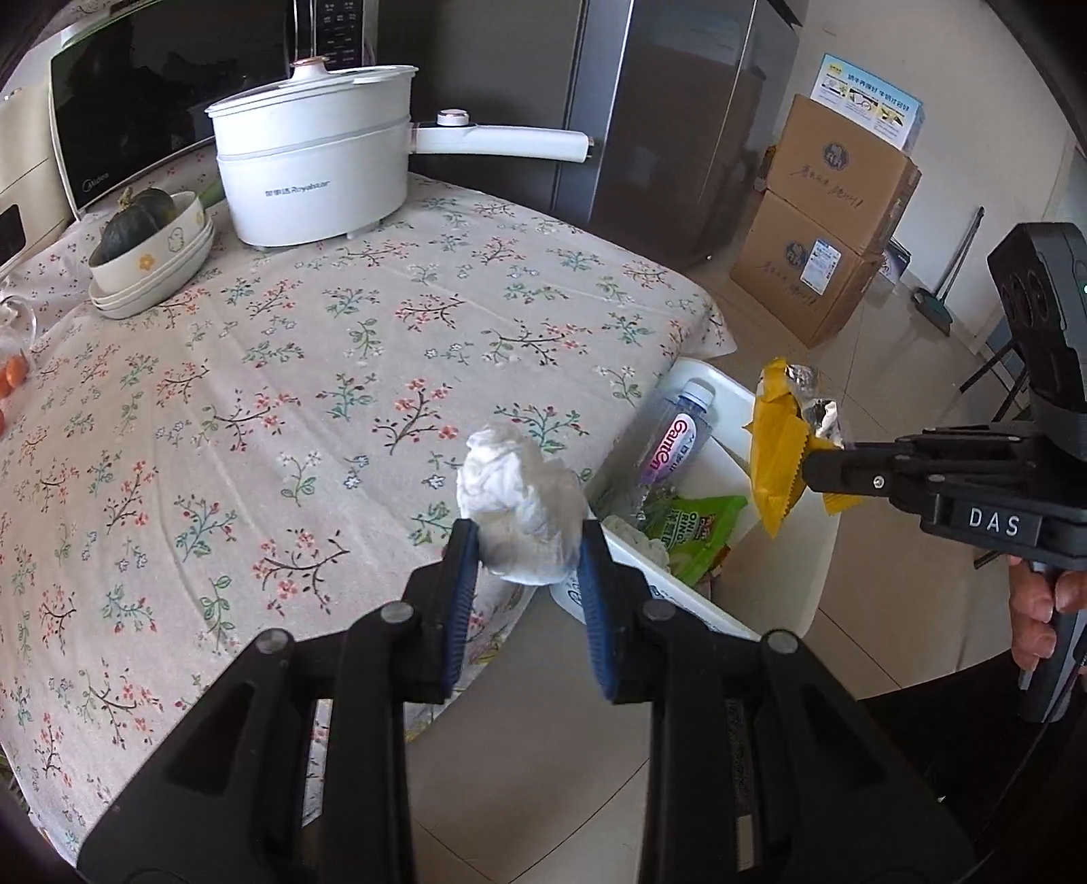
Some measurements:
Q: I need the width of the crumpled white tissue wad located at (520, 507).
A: 3.8 cm
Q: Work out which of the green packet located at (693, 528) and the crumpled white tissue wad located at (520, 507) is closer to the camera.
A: the crumpled white tissue wad
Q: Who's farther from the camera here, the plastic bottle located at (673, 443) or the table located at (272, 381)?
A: the plastic bottle
